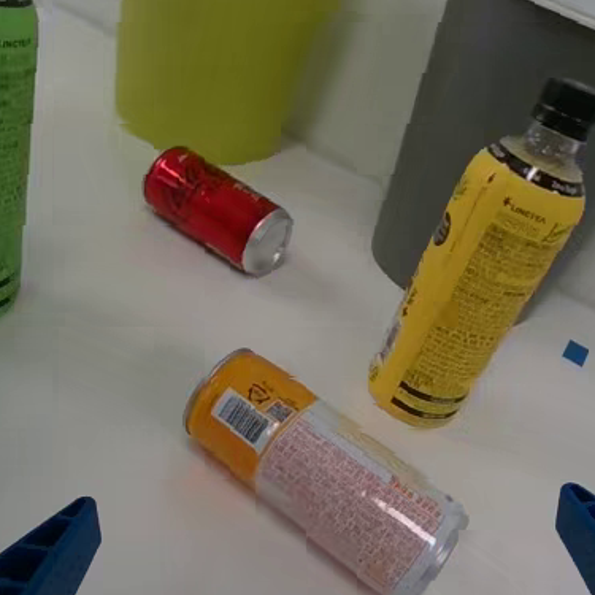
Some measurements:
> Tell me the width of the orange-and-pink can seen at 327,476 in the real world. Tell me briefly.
About 53 mm.
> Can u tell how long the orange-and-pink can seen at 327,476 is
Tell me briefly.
Roughly 132 mm at its longest.
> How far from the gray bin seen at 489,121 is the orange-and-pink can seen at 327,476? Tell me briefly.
Estimated: 274 mm.
